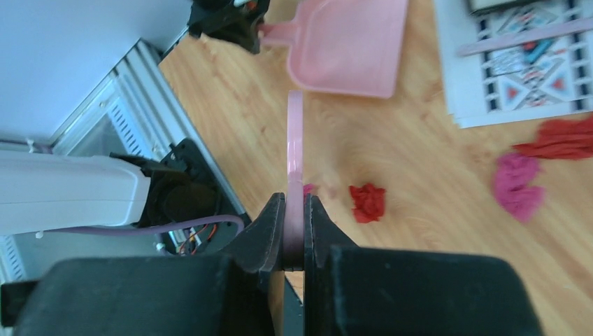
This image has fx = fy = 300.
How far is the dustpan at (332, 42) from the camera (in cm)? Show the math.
Actual size ≈ 16.9 cm
Opposite edges: (263, 35), (400, 49)
Apparent size = sqrt((400 - 263)^2 + (49 - 35)^2) = 138 px
Depth = focal length * actual size / apparent size = 300 * 16.9 / 138 = 36.7 cm
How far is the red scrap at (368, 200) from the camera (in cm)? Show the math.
Actual size ≈ 4.5 cm
Opposite edges: (366, 183), (371, 221)
Apparent size = sqrt((371 - 366)^2 + (221 - 183)^2) = 38 px
Depth = focal length * actual size / apparent size = 300 * 4.5 / 38 = 35.5 cm
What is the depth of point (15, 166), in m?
0.203
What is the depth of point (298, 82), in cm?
40.0
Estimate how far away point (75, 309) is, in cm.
3.1
